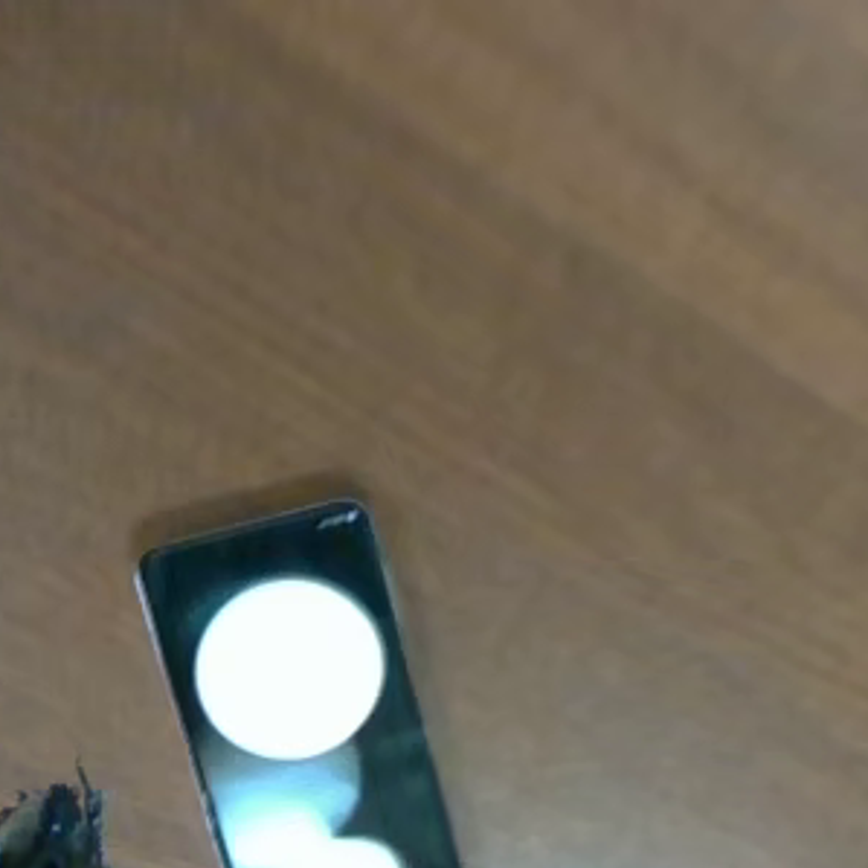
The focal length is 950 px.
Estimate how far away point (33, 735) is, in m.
0.279
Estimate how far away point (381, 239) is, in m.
0.300
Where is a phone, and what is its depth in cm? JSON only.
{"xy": [265, 593], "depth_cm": 29.2}
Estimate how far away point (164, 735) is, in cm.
28.9
